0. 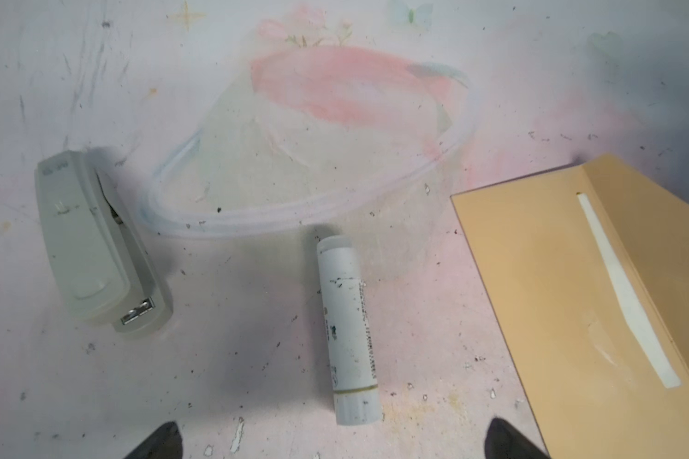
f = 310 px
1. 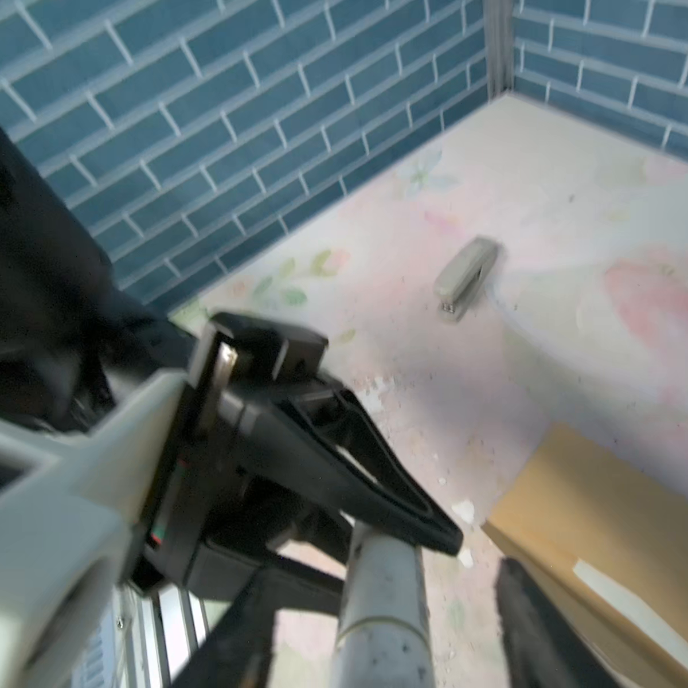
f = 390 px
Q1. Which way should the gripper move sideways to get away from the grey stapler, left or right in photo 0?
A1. right

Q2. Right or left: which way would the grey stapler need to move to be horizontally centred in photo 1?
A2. left

